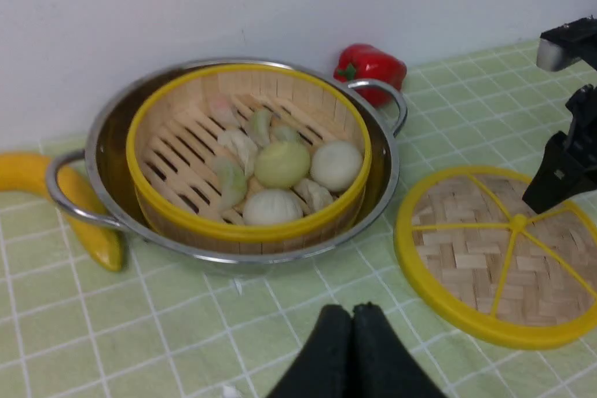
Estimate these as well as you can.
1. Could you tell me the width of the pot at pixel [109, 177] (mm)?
Edge to edge, the pot at pixel [109, 177] spans 267 mm.
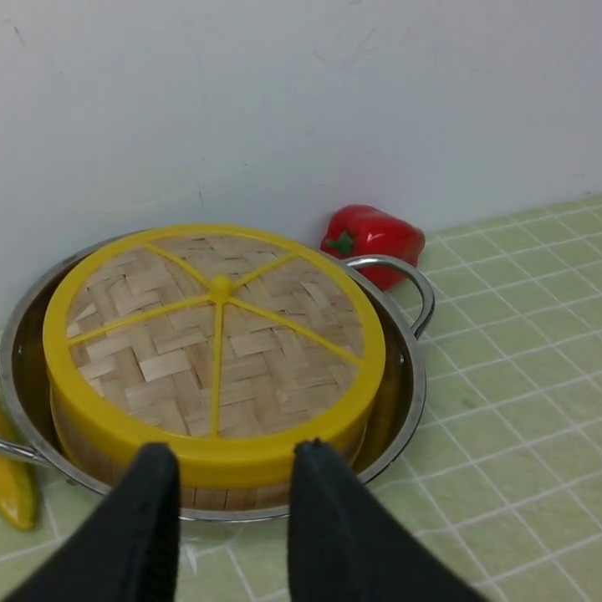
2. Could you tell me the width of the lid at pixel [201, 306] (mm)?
Edge to edge, the lid at pixel [201, 306] spans 210 mm.
